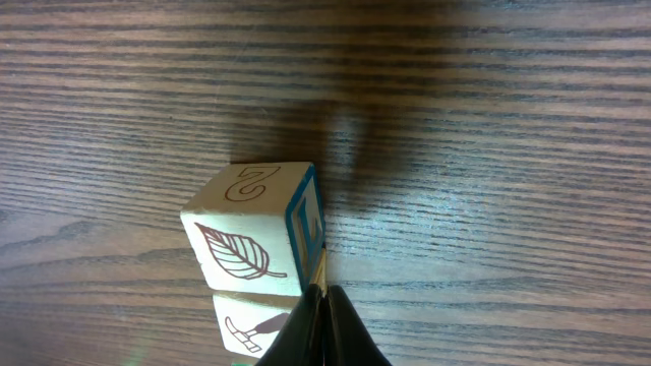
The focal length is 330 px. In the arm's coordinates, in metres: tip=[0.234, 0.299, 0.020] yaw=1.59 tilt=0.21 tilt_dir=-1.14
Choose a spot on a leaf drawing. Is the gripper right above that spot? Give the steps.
Leaf drawing: pixel (246, 249)
Spot straight below the gripper: (337, 241)
Offset right in the picture ≈ -0.020 m
Offset up in the picture ≈ 0.017 m, after correcting for the viewing angle (in raw pixels, the point is below the landing spot)
Picture right, in the arm's axes = (cos(yaw), sin(yaw)) = (cos(1.59), sin(1.59)) = (-0.019, 1.000)
Picture up, in the arm's axes = (-sin(yaw), cos(yaw)) = (-1.000, -0.019)
Move = offset right × picture right + offset up × picture up = -0.020 × (-0.019, 1.000) + 0.017 × (-1.000, -0.019) = (-0.017, -0.020) m
Goal = tip + move = (0.234, 0.299) + (-0.017, -0.020) = (0.217, 0.279) m
Length of the move = √((-0.017)² + (-0.020)²) = 0.026 m
Lined up (within 0.02 m)? 0.026 ≥ 0.02, so no
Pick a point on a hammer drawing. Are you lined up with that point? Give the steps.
Hammer drawing: pixel (246, 325)
Spot straight below the gripper: (337, 241)
Offset right in the picture ≈ -0.024 m
Offset up in the picture ≈ -0.015 m
Picture right, in the arm's axes = (cos(yaw), sin(yaw)) = (cos(1.59), sin(1.59)) = (-0.019, 1.000)
Picture up, in the arm's axes = (-sin(yaw), cos(yaw)) = (-1.000, -0.019)
Move = offset right × picture right + offset up × picture up = -0.024 × (-0.019, 1.000) + (-0.015) × (-1.000, -0.019) = (0.015, -0.024) m
Goal = tip + move = (0.234, 0.299) + (0.015, -0.024) = (0.249, 0.275) m
Length of the move = √(0.015² + (-0.024)²) = 0.028 m
Lined up (within 0.02 m)? 0.028 ≥ 0.02, so no
